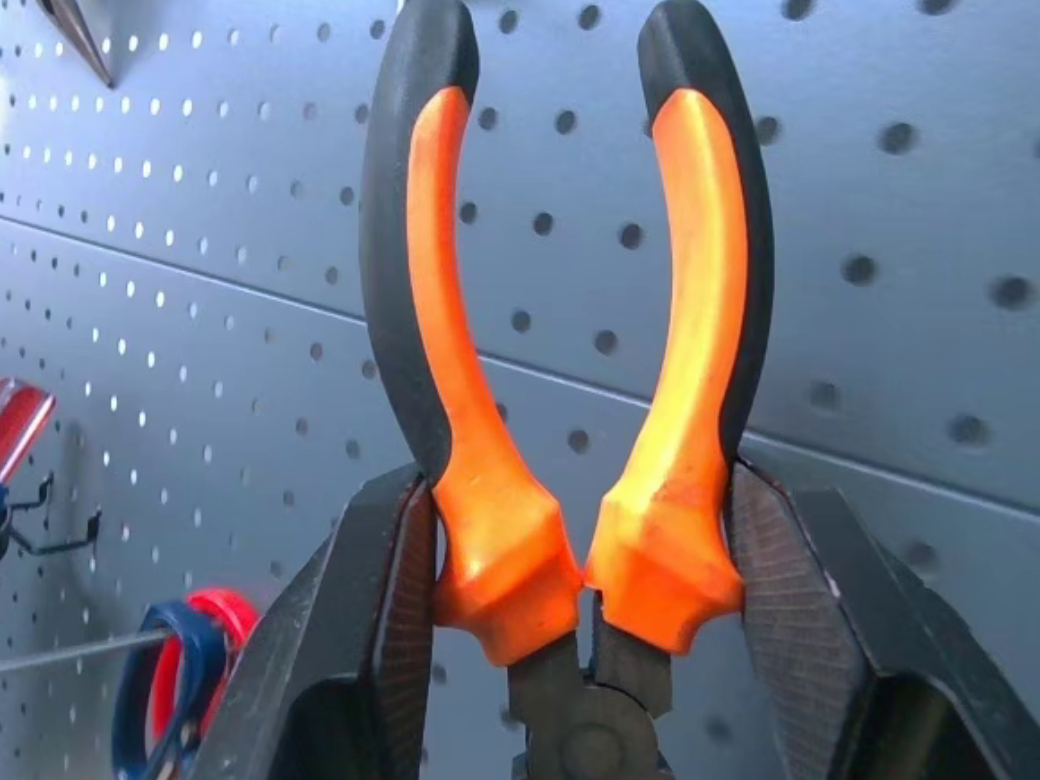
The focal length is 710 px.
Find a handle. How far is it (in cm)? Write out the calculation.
Pixel: (664, 576)
Edges: (658, 646), (718, 32)
Size in the image = sqrt((718 - 658)^2 + (646 - 32)^2) = 617 px
Physical size: about 8.0 cm
Depth = focal length * physical size / size in the image = 710 * 8.0 / 617 = 9.2 cm
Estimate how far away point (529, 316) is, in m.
0.18
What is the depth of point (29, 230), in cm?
34.8
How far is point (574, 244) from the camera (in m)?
0.17
